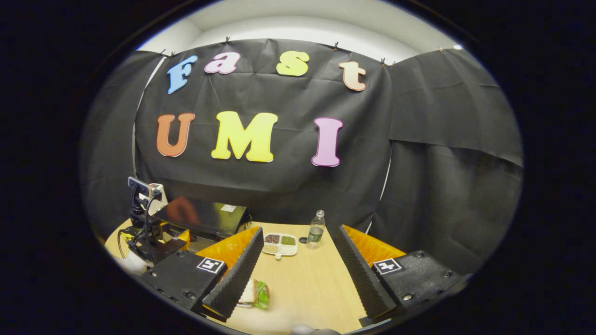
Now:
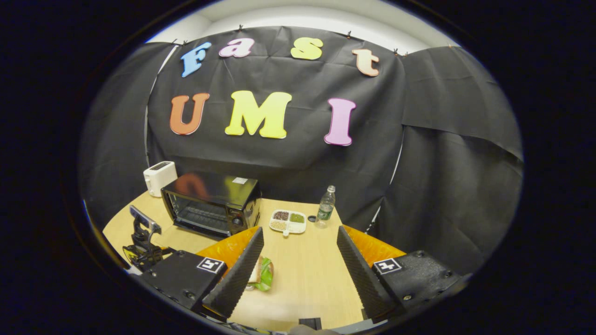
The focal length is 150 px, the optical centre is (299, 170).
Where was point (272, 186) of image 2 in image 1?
[261, 209]
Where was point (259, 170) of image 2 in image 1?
[248, 195]
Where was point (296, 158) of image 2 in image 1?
[284, 181]
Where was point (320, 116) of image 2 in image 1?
[307, 137]
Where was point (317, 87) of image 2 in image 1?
[303, 105]
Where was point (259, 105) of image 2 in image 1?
[244, 127]
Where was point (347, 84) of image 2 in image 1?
[334, 101]
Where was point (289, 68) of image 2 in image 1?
[275, 85]
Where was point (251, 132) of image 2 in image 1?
[238, 156]
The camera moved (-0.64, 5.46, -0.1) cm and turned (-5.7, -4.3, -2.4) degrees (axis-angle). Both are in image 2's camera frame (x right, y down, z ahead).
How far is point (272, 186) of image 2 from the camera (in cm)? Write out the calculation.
Match in image 1: (261, 209)
Lens distortion: too large to triangulate
Estimated depth ≈ 81.7 cm
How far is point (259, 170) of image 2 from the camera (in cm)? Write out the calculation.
Match in image 1: (248, 195)
Lens distortion: small
Without the rotation = (248, 195) rotated by (5.7, 4.3, 2.4) degrees = (260, 178)
Parallax in y = 178 - 170 = 8 px, too small to triangulate
Estimated depth ≈ 79.0 cm
